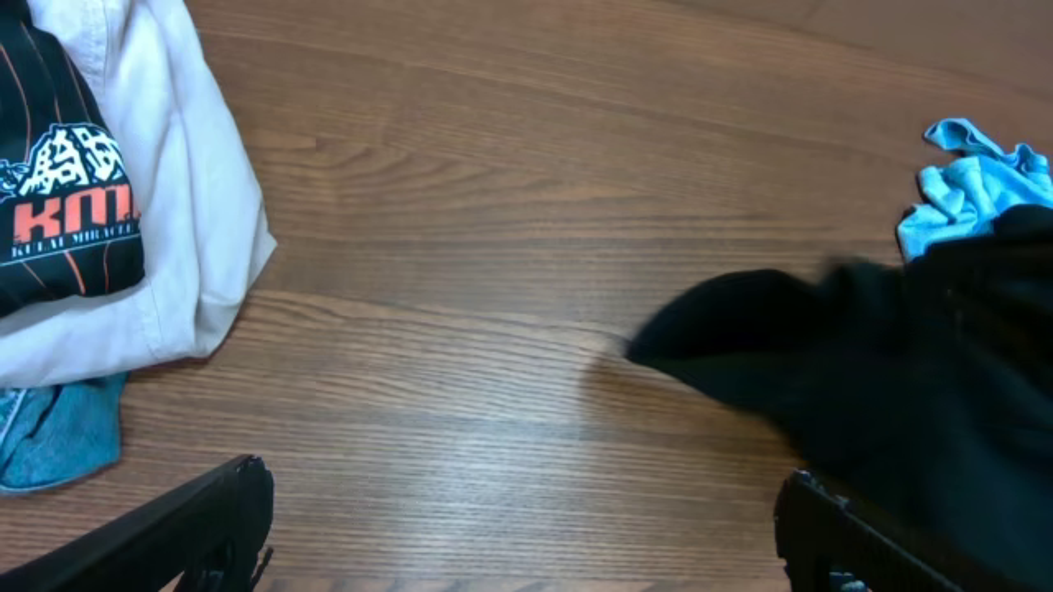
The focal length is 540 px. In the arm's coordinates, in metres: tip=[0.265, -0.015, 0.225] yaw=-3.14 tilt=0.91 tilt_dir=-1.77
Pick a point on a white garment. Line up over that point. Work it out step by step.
White garment: at (74, 337)
Where the gripper would land: (423, 522)
Offset right in the image ≈ -0.174 m
Offset up in the image ≈ 0.075 m
Image right, in the arm's axes = (cos(yaw), sin(yaw)) = (cos(-3.14), sin(-3.14)) = (-1.000, -0.002)
Image up, in the arm's axes = (-sin(yaw), cos(yaw)) = (0.002, -1.000)
Move = offset right × image right + offset up × image up = -0.174 × (-1.000, -0.002) + 0.075 × (0.002, -1.000) = (0.174, -0.075) m
New position = tip + move = (0.265, -0.015) + (0.174, -0.075) = (0.439, -0.090) m
Length of the move = √(0.174² + (-0.075)²) = 0.189 m
Lined up before the move (within 0.02 m)? 0.189 ≥ 0.02, so no
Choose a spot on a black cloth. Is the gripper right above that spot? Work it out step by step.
Black cloth: at (71, 244)
Where the gripper would land: (423, 522)
Offset right in the image ≈ -0.167 m
Offset up in the image ≈ 0.105 m
Image right, in the arm's axes = (cos(yaw), sin(yaw)) = (cos(-3.14), sin(-3.14)) = (-1.000, -0.002)
Image up, in the arm's axes = (-sin(yaw), cos(yaw)) = (0.002, -1.000)
Move = offset right × image right + offset up × image up = -0.167 × (-1.000, -0.002) + 0.105 × (0.002, -1.000) = (0.167, -0.105) m
New position = tip + move = (0.265, -0.015) + (0.167, -0.105) = (0.432, -0.120) m
Length of the move = √(0.167² + (-0.105)²) = 0.197 m
Lined up (within 0.02 m)? 0.197 ≥ 0.02, so no
